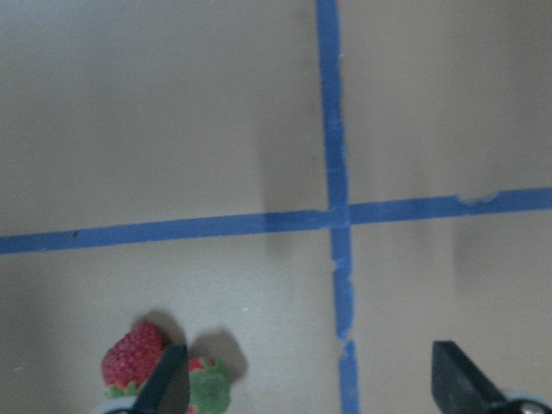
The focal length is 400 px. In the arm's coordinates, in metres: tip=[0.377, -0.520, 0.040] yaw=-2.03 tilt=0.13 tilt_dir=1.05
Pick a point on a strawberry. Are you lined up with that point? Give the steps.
Strawberry: at (129, 362)
Where the gripper would land: (312, 314)
Error right in the picture ≈ -0.086 m
Error up in the picture ≈ -0.017 m
Picture right, in the arm's axes = (cos(yaw), sin(yaw)) = (cos(-2.03), sin(-2.03)) = (-0.443, -0.896)
Picture up, in the arm's axes = (-sin(yaw), cos(yaw)) = (0.896, -0.443)
Move = error right · picture right + error up · picture up = -0.086 · (-0.443, -0.896) + (-0.017) · (0.896, -0.443) = (0.023, 0.085) m
Target = tip + move = (0.377, -0.520) + (0.023, 0.085) = (0.400, -0.435) m
Distance to move = √(0.023² + 0.085²) = 0.088 m
Lined up (within 0.02 m)? 0.088 ≥ 0.02, so no
